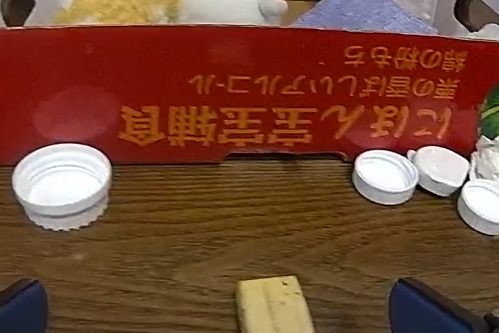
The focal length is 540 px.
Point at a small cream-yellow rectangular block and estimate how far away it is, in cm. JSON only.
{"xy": [277, 329], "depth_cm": 16.6}
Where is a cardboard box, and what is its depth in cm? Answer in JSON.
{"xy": [133, 92], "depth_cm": 22.0}
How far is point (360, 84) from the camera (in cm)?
22.6
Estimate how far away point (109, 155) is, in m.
0.241
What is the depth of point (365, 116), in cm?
23.8
